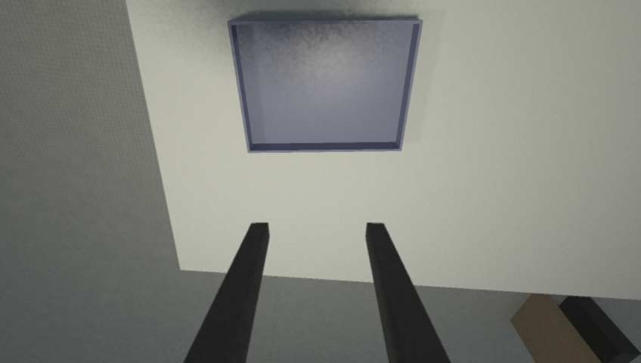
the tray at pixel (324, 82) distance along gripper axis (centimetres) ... 27.9
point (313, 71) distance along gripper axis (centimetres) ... 27.8
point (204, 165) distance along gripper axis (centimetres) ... 28.7
